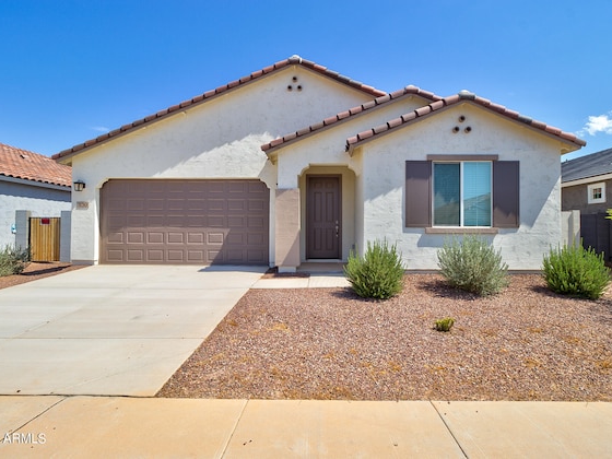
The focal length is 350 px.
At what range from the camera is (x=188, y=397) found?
10.5 feet

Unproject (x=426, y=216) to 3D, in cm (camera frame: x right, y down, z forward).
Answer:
(290, -30, 822)

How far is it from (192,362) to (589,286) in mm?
6741

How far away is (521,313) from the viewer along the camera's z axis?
5.40 meters

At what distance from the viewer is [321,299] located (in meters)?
6.27

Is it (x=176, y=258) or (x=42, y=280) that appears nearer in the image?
(x=42, y=280)

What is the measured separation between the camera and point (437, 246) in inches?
322

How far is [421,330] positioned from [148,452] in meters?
3.47

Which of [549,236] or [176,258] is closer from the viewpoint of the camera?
[549,236]

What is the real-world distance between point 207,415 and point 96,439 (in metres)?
0.78

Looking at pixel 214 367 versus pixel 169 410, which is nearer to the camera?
pixel 169 410

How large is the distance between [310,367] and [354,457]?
4.34 feet

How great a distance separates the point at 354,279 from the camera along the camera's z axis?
6.46 m

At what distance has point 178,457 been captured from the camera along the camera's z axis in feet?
7.94

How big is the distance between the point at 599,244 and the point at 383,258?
1055 centimetres

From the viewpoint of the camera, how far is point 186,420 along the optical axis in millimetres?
2844

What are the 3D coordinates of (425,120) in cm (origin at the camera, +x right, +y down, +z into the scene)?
(290, -263, 832)

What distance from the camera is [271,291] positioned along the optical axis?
7.10 m

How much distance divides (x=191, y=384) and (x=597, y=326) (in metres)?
5.36

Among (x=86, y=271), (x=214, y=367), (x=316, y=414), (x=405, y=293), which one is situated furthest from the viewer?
(x=86, y=271)

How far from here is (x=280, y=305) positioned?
19.5 ft

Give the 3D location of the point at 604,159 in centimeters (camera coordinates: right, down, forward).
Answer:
(1325, -312, 1490)

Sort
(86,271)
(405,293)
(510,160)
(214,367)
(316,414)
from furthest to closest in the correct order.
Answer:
1. (86,271)
2. (510,160)
3. (405,293)
4. (214,367)
5. (316,414)
